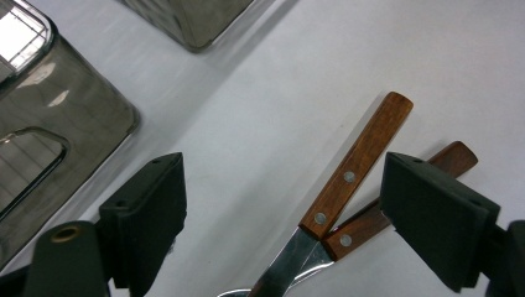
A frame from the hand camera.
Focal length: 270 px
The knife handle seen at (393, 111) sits 15 centimeters from the camera.
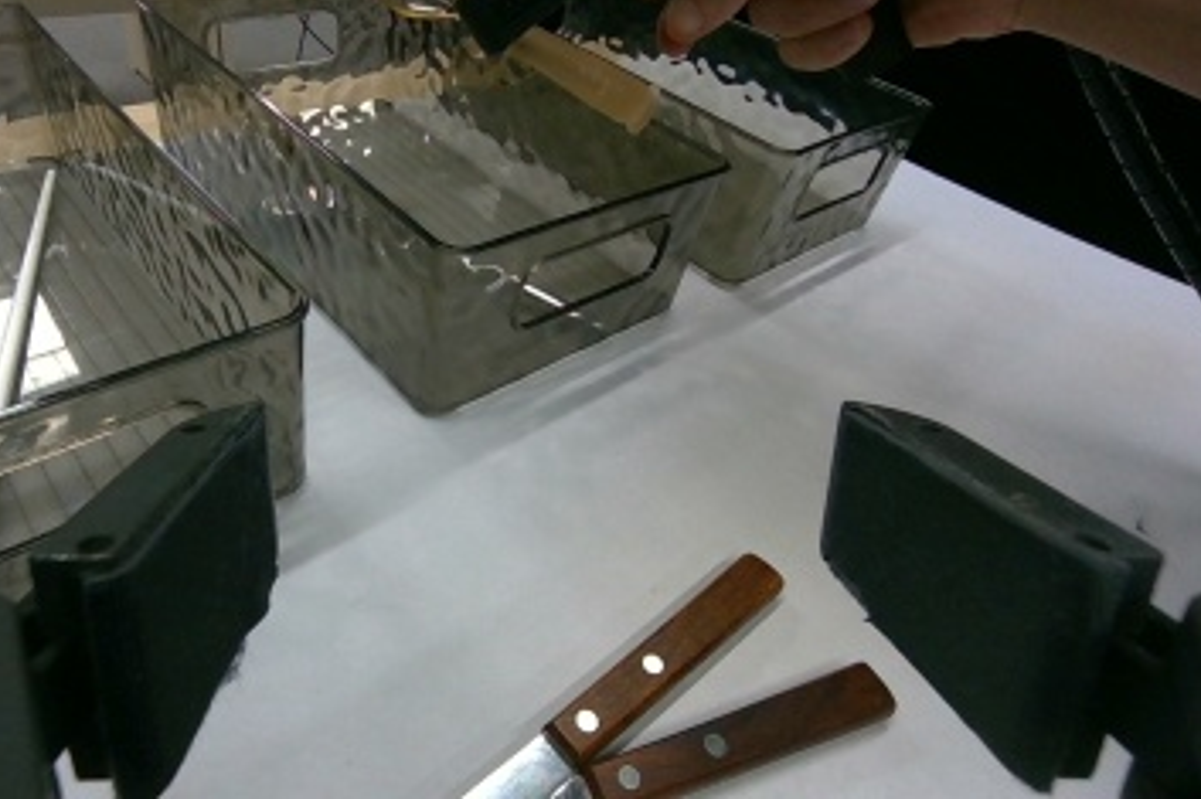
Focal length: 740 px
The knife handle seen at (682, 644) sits 22 centimeters from the camera.
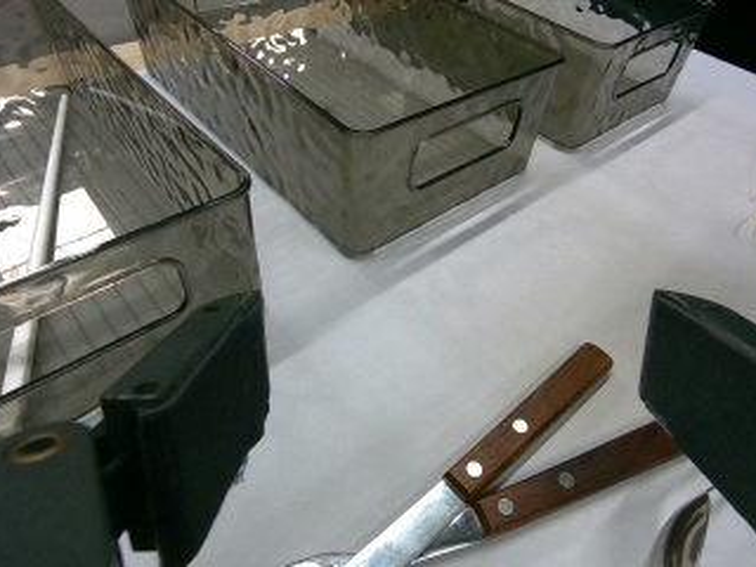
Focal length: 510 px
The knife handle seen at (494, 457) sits 20 centimeters from the camera.
